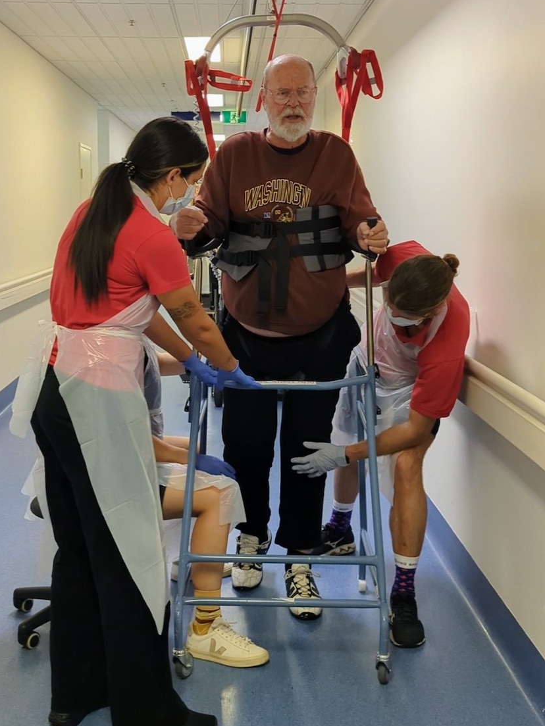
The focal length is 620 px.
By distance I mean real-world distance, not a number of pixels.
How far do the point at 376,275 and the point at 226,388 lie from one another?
66 centimetres

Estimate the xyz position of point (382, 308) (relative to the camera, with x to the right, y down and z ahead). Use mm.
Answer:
(398, -196, 2244)

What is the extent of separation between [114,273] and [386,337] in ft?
3.62

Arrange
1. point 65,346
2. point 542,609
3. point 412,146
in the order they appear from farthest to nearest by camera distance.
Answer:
point 412,146
point 542,609
point 65,346

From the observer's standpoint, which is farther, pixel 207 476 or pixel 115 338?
pixel 207 476

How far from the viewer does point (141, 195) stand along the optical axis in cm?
141

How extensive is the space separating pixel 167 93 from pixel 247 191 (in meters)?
5.50

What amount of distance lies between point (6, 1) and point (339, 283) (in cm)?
317

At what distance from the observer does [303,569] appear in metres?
2.11

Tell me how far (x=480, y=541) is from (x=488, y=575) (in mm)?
117

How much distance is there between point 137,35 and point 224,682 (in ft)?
13.8

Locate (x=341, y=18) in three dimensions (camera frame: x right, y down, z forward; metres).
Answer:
(0.44, -2.20, 3.96)

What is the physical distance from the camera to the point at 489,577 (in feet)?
6.58

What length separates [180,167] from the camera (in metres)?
1.45

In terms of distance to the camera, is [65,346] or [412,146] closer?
[65,346]

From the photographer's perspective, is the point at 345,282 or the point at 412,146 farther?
the point at 412,146

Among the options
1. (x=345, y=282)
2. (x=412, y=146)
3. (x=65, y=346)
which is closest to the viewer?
(x=65, y=346)

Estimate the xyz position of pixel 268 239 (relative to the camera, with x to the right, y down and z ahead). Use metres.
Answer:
(-0.01, -0.37, 1.87)

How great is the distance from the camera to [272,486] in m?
3.10

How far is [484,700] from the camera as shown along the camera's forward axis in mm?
1708

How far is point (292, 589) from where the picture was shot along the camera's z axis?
206 cm

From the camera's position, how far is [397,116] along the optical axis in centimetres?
315

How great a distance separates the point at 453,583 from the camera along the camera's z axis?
226 centimetres
